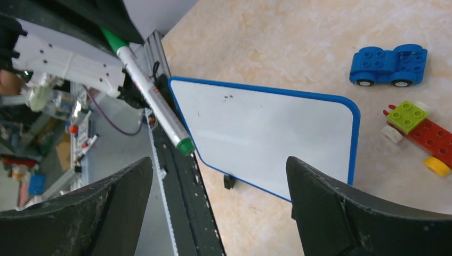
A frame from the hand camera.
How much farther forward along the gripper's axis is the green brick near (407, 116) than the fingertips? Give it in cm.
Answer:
12.7
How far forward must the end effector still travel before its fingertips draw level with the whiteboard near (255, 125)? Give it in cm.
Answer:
13.0
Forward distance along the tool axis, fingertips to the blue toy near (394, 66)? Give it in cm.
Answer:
20.8
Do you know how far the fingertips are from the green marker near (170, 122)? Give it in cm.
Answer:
4.0
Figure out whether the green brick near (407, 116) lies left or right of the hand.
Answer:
right
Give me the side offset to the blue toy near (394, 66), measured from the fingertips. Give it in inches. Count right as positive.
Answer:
10.0
